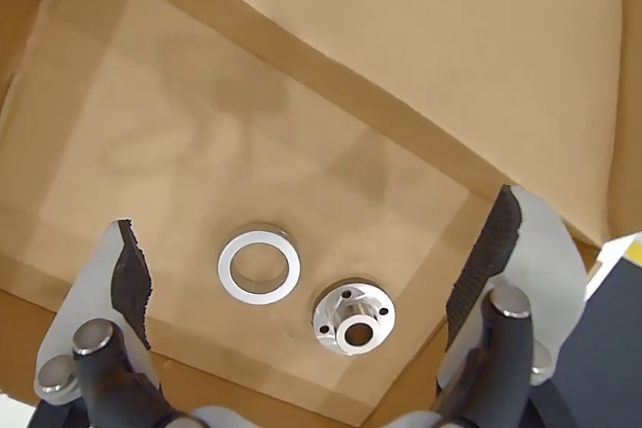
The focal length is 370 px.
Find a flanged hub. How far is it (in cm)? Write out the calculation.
Pixel: (342, 308)
Endpoints: (325, 346), (382, 289)
Size in pixels = √((382 − 325)² + (346 − 289)²) = 81 px
Physical size ≈ 5.5 cm
Depth = focal length × physical size ÷ size in pixels = 370 × 5.5 ÷ 81 = 25.1 cm
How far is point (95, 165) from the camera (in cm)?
20.8
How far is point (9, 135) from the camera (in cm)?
19.9
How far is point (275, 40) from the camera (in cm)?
15.9
